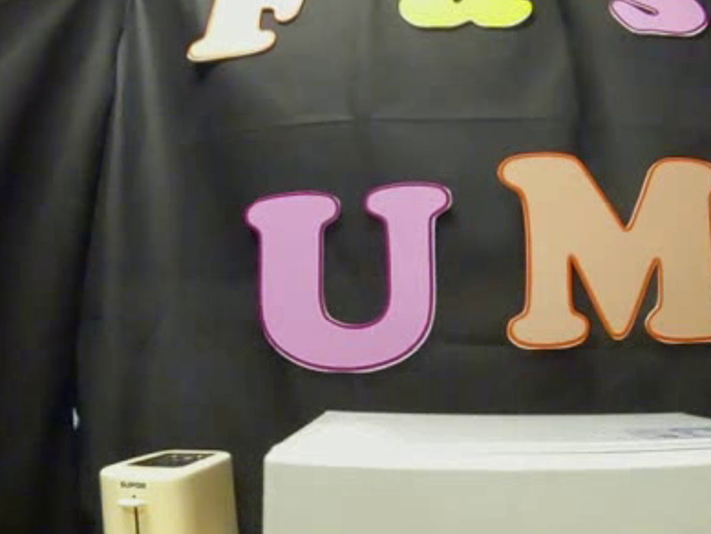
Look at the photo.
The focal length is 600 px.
1. Quick one: depth of the toaster at x=167, y=512?
A) 57.9 cm
B) 31.1 cm
A
2. Quick one: depth of point x=50, y=507?
A) 72.3 cm
B) 156.1 cm
C) 33.5 cm
A
3. Quick one: depth of point x=428, y=112?
A) 59.2 cm
B) 83.5 cm
B
